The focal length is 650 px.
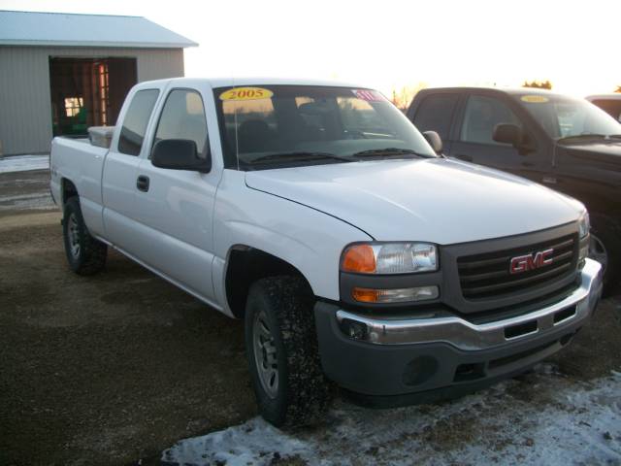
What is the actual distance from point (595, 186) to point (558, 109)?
117cm

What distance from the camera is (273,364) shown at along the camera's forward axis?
3496mm

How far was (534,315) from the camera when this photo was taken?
3.10 metres

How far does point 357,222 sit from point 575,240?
4.37 ft

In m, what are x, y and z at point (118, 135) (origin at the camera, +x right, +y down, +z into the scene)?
(-1.62, -0.82, 5.46)

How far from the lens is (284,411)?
3.28 metres

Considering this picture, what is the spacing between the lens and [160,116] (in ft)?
15.9

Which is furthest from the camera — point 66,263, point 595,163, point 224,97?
point 66,263

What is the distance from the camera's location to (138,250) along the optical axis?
505cm

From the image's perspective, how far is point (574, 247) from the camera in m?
3.50

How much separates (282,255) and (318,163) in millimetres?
932

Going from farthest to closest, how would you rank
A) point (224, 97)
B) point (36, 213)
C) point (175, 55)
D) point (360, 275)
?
1. point (175, 55)
2. point (36, 213)
3. point (224, 97)
4. point (360, 275)

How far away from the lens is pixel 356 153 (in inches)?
164

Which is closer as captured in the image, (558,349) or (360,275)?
(360,275)

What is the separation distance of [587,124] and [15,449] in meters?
5.55

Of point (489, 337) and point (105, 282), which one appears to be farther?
point (105, 282)

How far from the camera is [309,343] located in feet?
10.5

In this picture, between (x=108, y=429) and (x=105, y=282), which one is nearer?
(x=108, y=429)

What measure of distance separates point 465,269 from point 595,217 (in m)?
3.02

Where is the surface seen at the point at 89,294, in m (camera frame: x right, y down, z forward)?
(-2.02, 0.56, 5.91)

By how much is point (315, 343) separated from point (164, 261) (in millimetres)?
1766

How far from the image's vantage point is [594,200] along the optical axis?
18.1 ft

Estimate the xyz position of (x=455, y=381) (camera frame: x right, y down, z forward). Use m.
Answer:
(0.66, 0.67, 2.95)
